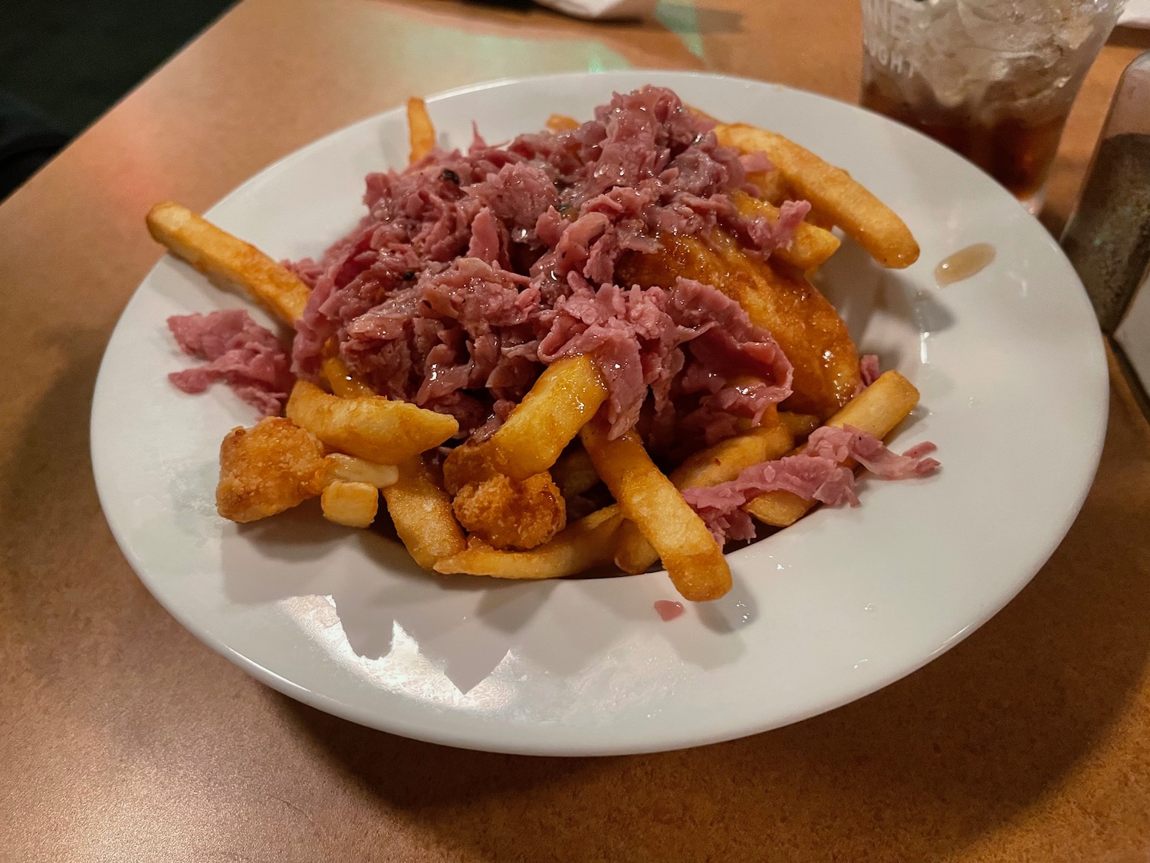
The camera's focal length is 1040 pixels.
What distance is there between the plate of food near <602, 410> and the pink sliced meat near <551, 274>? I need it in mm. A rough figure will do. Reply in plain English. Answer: My estimate is 47 millimeters.
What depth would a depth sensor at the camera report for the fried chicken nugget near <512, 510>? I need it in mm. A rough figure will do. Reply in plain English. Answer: It's about 269 millimeters away.
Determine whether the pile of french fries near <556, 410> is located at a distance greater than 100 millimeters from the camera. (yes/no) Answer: Yes
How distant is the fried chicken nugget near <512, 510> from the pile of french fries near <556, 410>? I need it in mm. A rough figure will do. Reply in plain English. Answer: Just about 29 millimeters.
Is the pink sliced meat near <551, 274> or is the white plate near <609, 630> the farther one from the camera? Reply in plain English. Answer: It's the pink sliced meat.
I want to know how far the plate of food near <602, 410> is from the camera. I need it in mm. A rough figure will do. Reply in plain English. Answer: The depth is 279 millimeters.
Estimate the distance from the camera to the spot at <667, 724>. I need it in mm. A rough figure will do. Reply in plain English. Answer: Estimated at 234 millimeters.
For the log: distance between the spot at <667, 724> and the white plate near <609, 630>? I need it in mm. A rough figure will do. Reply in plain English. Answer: approx 30 millimeters
